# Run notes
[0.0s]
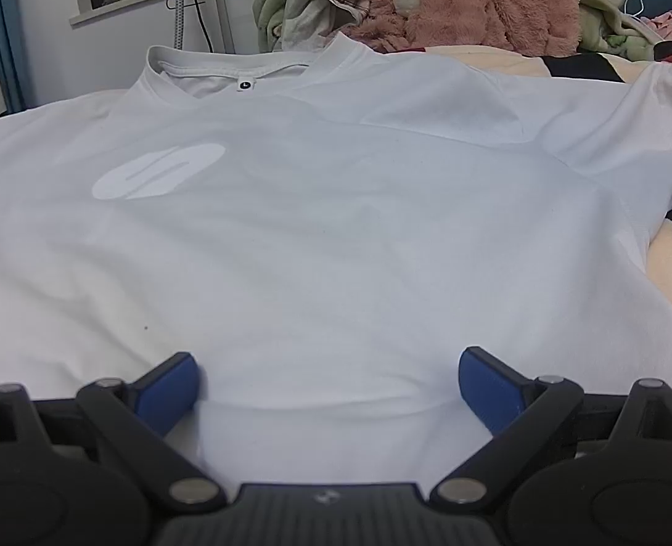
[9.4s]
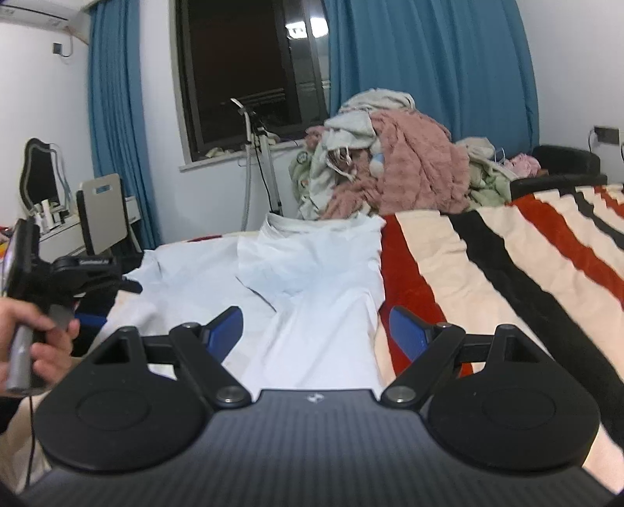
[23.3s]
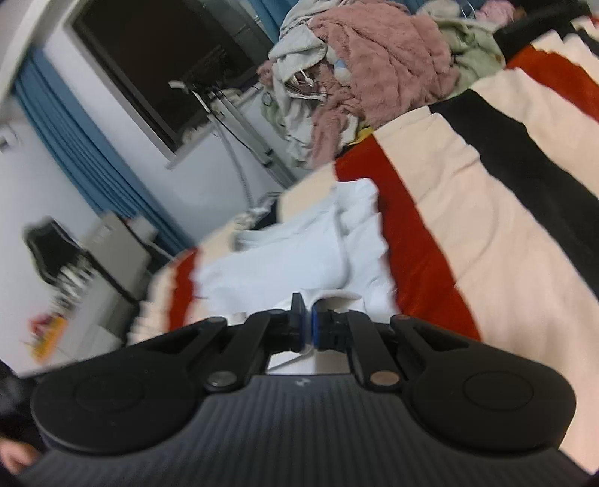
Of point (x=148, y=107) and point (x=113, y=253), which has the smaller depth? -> Looks like point (x=113, y=253).
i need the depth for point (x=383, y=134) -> Estimated at 43.7 cm.
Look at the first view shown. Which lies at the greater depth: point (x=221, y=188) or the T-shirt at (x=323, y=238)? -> It would be point (x=221, y=188).
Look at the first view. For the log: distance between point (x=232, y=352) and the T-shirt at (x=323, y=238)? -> Around 6.9 cm.
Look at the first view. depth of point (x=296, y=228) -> Roughly 20.2 cm from the viewpoint.
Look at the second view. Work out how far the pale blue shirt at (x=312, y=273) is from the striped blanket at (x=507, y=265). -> They're about 35.1 cm apart.
